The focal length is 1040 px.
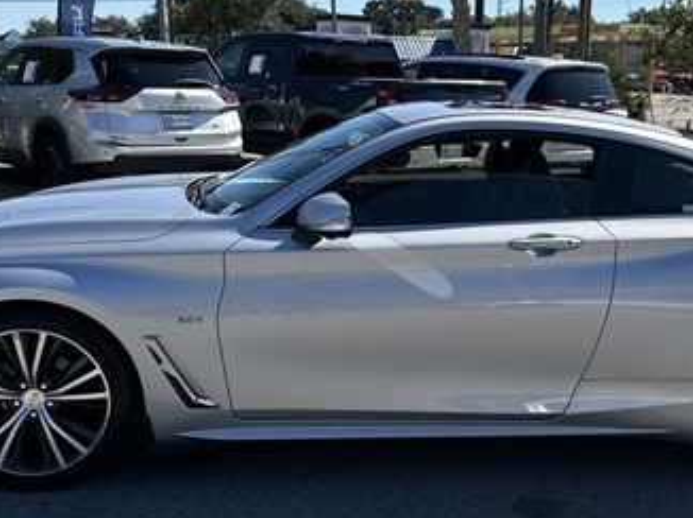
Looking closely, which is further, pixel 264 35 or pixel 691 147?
pixel 264 35

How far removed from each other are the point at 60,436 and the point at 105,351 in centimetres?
37

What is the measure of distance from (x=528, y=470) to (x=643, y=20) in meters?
26.2

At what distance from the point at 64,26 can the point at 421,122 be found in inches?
703

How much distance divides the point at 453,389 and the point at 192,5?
48.5 meters

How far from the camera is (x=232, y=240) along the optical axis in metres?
3.91

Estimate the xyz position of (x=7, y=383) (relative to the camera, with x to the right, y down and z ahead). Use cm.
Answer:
(-126, 46, 390)

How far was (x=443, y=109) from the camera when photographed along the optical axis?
173 inches

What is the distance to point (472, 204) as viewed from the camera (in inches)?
161

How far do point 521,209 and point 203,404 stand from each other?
1.46m

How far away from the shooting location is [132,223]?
4.07 metres

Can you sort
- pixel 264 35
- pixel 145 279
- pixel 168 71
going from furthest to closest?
pixel 264 35
pixel 168 71
pixel 145 279

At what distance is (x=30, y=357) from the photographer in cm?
389

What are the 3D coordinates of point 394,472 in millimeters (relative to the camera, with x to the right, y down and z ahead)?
(197, 876, 4216)

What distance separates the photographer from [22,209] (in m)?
4.48

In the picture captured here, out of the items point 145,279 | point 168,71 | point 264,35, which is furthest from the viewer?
point 264,35

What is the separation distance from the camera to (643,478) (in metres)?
4.23

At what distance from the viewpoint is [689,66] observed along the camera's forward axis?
24890 mm

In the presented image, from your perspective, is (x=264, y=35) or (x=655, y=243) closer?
(x=655, y=243)

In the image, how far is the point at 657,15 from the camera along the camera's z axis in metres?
25.5

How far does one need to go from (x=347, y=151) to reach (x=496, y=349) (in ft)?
3.22

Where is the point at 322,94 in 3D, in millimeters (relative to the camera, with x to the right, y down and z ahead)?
(-305, -2101, 13315)
